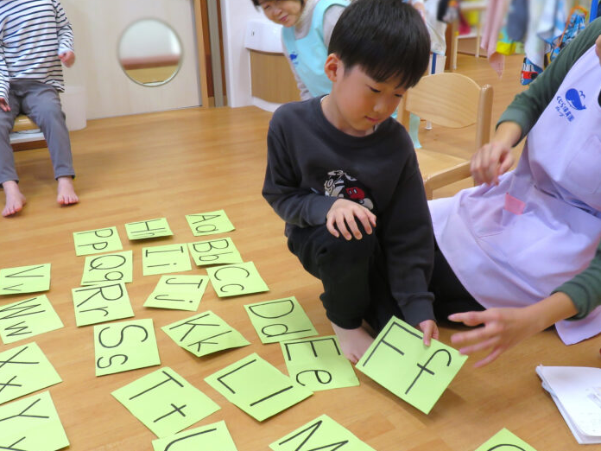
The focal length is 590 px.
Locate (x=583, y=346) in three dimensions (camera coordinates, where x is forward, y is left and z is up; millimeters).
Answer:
(1135, -547, -235)

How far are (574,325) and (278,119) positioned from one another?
70cm

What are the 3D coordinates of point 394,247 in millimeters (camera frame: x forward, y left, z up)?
(1085, -172, -41)

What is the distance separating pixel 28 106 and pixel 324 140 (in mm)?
1393

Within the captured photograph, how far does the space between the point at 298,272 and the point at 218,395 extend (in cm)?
46

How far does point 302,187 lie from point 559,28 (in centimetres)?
80

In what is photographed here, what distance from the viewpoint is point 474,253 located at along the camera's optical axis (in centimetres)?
114

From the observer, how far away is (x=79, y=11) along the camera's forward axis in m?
2.64

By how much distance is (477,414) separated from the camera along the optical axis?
3.18 ft

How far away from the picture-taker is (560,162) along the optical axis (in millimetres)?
1055

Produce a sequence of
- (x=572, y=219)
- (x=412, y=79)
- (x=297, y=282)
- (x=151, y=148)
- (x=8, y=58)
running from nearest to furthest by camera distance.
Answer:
1. (x=412, y=79)
2. (x=572, y=219)
3. (x=297, y=282)
4. (x=8, y=58)
5. (x=151, y=148)

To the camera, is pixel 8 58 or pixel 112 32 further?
pixel 112 32

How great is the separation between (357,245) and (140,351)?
0.46 m

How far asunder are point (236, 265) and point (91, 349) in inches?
16.4

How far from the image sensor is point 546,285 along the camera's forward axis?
1063 millimetres

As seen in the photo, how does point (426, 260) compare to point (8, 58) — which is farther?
point (8, 58)

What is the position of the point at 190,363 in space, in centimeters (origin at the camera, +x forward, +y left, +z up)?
(110, 21, -26)

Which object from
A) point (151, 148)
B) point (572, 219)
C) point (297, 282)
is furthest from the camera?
point (151, 148)

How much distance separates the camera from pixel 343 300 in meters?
1.08

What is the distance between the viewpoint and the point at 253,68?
9.68 feet

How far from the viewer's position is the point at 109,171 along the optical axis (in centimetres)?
213

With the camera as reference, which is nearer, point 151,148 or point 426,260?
point 426,260

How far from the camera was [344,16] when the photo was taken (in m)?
0.87
